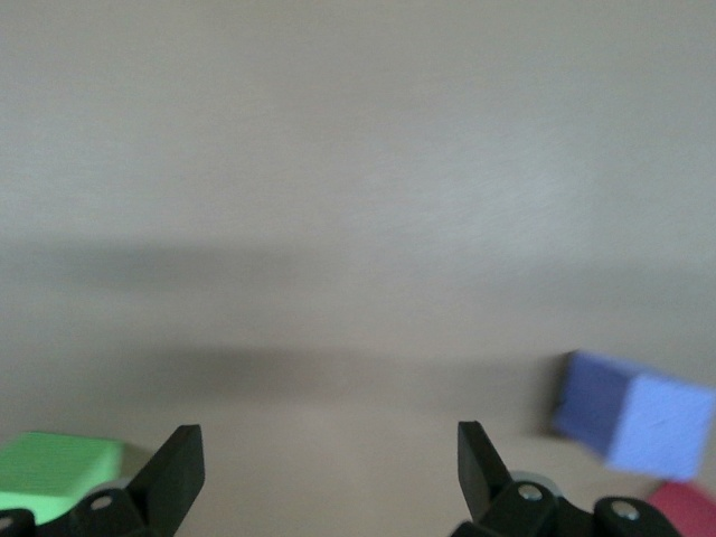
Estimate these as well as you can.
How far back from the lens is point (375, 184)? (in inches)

11.4 inches

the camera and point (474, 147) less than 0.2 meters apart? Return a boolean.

False

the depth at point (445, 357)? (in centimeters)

30.4 centimeters

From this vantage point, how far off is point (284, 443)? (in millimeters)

300 millimeters

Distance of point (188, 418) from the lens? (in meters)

0.293 meters

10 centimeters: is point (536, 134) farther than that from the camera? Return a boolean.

True

